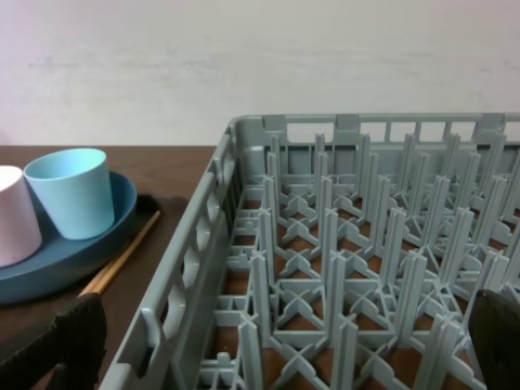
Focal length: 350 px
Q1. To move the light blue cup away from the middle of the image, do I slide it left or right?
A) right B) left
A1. B

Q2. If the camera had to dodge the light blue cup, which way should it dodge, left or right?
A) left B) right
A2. B

